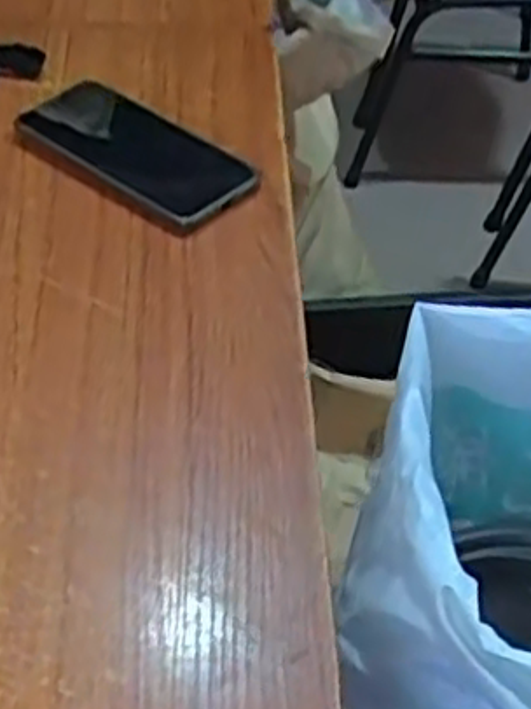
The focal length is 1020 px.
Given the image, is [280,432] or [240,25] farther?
[240,25]

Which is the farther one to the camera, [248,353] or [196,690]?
[248,353]

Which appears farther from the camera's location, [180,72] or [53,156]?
[180,72]

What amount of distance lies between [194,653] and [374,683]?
0.110m

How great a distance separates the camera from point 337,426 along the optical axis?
104.9 centimetres

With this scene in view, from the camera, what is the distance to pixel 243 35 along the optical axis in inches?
32.94

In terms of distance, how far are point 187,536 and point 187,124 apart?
34.2 cm

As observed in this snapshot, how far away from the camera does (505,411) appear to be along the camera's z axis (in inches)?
26.24

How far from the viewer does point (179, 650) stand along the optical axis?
43.5 centimetres

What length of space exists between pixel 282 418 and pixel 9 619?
0.584 feet

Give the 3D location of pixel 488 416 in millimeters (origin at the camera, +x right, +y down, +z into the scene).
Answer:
(142, 41, 672)

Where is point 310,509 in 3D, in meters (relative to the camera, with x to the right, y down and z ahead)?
(0.022, 0.077, 0.504)

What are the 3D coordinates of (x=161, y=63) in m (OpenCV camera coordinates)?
(-0.078, -0.210, 0.794)

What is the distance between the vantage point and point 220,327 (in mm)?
583

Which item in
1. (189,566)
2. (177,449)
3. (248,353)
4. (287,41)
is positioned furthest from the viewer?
(287,41)

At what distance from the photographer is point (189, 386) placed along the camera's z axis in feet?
1.799

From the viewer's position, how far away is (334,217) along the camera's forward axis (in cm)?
129.8

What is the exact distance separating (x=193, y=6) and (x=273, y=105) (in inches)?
6.40

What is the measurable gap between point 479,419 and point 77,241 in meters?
0.279

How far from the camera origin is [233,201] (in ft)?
2.173

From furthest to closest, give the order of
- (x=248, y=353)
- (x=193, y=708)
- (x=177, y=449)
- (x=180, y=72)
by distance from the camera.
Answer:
(x=180, y=72) → (x=248, y=353) → (x=177, y=449) → (x=193, y=708)

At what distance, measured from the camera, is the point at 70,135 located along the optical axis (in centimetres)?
70.1

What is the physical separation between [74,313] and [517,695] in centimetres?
31.8
